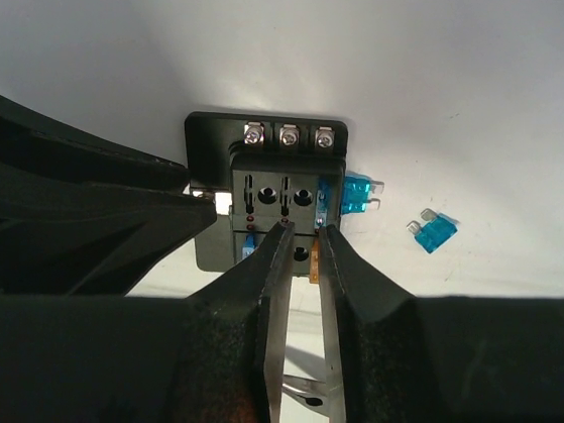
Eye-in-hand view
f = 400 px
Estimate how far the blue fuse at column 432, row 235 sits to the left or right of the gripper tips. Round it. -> Should be 6 centimetres right.
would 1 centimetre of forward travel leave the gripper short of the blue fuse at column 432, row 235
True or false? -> True.
